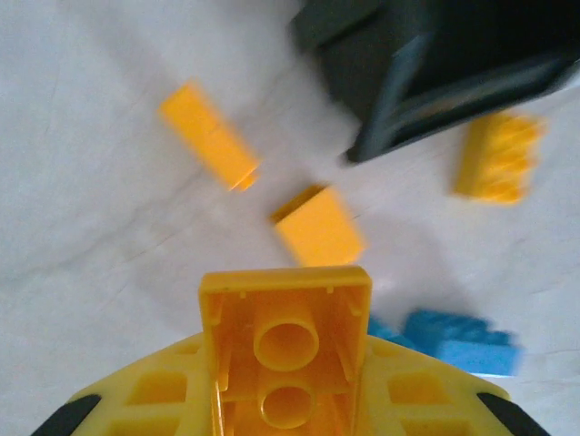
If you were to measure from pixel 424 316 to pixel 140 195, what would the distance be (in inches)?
6.62

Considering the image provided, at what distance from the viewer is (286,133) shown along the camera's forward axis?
168 mm

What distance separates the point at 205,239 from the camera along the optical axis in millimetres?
166

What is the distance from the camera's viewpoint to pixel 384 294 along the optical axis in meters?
0.21

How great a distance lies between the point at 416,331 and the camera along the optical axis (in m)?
0.20

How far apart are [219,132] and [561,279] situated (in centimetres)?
26.8

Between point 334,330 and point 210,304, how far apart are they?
3.0 cm

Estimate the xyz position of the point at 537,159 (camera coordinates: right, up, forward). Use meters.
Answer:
(0.156, 0.037, 0.224)

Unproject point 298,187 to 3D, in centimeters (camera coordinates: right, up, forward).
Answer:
(0.4, 1.5, 17.6)

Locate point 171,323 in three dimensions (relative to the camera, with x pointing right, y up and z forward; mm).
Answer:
(-57, -51, 170)

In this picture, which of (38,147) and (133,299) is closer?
(38,147)

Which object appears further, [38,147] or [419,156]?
[419,156]

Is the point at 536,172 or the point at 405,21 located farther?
the point at 536,172

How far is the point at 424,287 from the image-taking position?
216 mm

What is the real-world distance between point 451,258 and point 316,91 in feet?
0.43

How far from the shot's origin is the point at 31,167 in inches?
5.40

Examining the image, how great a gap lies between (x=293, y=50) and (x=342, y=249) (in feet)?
0.31

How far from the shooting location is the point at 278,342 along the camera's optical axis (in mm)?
75

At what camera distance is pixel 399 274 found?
208 millimetres

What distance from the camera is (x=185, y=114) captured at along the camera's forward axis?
123mm

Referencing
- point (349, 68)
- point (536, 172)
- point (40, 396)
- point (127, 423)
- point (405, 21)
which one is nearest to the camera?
point (127, 423)

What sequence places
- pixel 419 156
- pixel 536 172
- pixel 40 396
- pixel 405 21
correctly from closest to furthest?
pixel 405 21
pixel 40 396
pixel 419 156
pixel 536 172

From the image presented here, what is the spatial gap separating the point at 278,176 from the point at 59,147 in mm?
92
